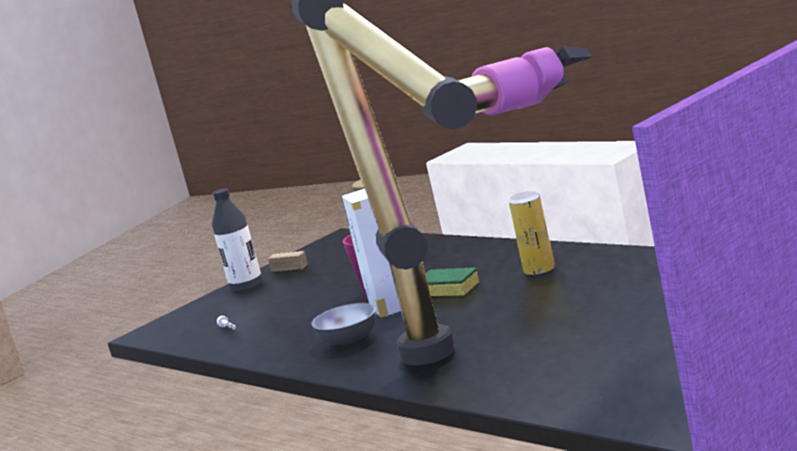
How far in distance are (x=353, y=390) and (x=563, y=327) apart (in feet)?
1.054

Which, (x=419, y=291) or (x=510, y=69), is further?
(x=419, y=291)

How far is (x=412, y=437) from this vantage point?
3636mm

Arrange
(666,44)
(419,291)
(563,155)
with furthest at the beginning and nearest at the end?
(666,44) → (563,155) → (419,291)

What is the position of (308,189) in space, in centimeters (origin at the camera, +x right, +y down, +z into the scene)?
(-47.0, -18.9, 681.9)

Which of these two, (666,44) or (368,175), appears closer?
(368,175)

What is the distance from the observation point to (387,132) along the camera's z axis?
656.0 centimetres

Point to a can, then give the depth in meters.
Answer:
[531, 233], 2.131 meters

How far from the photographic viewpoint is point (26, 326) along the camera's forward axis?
5.595 meters

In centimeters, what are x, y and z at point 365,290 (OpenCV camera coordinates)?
(-5.7, 11.2, 223.5)

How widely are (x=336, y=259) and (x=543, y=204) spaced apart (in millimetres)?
1177

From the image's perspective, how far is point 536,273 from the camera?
7.058 ft

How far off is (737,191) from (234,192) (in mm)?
5858

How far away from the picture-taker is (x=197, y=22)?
6876 millimetres

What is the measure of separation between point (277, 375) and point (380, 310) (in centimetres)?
22.4

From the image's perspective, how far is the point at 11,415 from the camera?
4567 millimetres

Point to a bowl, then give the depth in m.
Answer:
(345, 323), 2.109 m

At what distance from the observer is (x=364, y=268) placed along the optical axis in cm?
214.6

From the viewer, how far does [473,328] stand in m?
1.995
